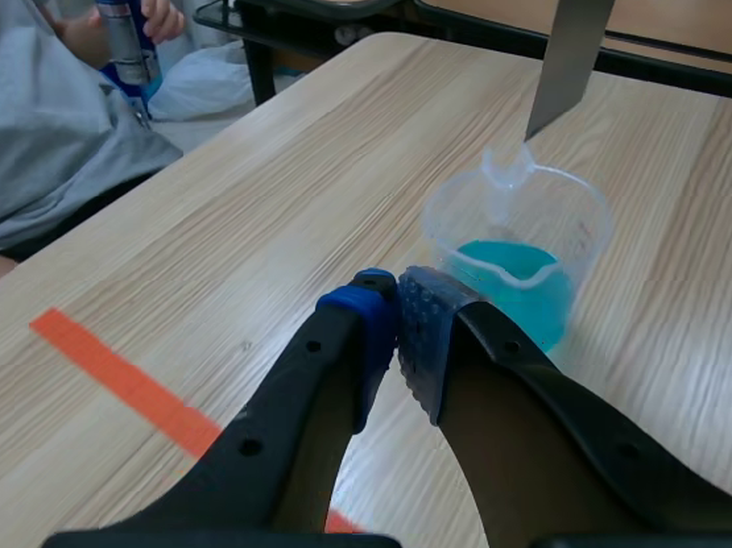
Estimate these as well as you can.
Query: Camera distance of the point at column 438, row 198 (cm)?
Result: 29.3 cm.
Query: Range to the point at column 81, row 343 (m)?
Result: 0.337 m.
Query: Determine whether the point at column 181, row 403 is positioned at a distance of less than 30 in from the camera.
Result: Yes.
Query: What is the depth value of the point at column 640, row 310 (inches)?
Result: 13.1 in.
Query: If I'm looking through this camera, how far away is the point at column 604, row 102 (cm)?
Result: 51.4 cm.
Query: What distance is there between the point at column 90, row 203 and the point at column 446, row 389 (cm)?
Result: 67.8 cm.
